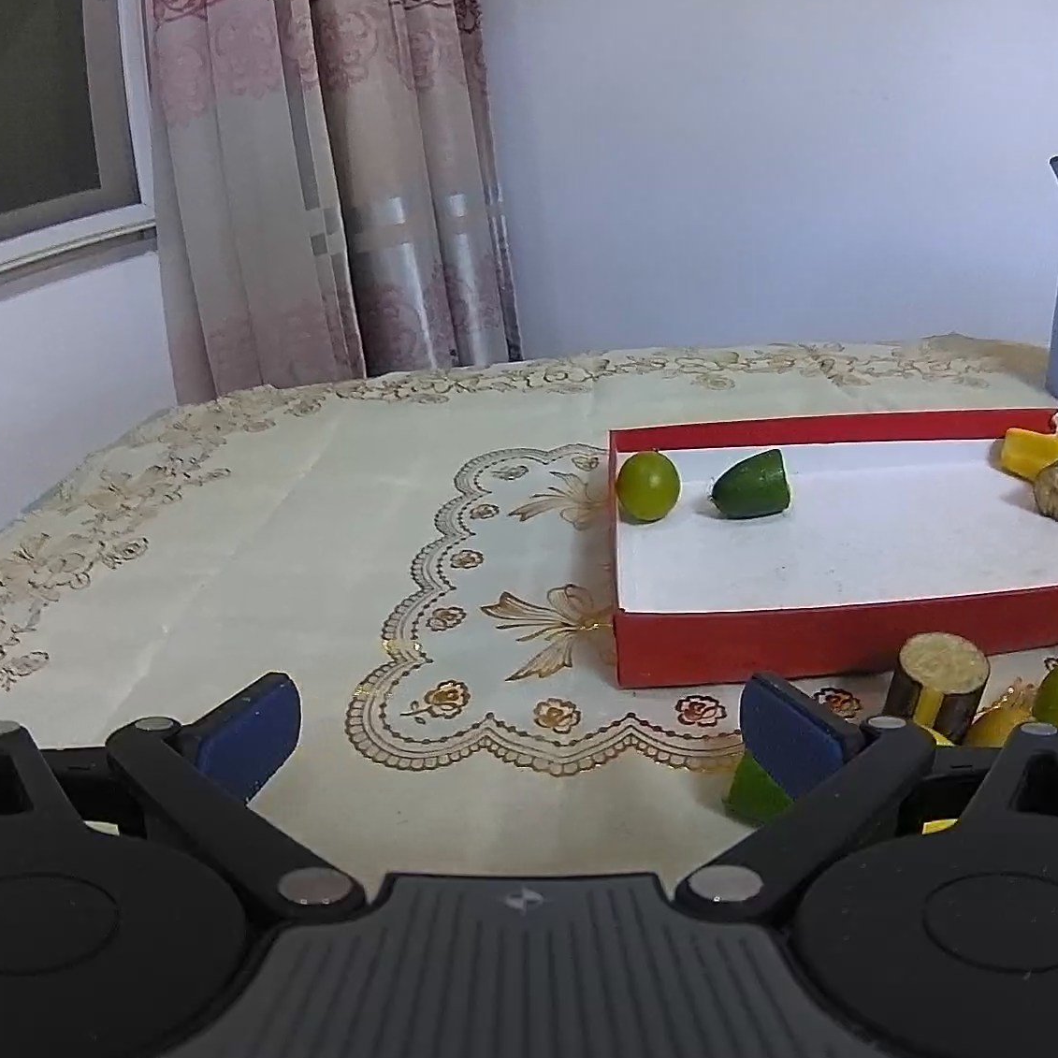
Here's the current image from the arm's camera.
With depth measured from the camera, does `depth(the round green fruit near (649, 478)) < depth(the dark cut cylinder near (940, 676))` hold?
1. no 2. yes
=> 1
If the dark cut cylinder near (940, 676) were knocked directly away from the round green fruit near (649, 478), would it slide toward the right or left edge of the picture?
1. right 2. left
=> 1
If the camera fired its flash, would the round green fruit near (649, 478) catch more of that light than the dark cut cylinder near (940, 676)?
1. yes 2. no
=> 2
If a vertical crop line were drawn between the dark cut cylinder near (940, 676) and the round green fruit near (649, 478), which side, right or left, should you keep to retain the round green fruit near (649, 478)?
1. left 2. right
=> 1
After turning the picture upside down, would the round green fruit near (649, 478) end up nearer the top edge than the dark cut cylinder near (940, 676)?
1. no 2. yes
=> 1
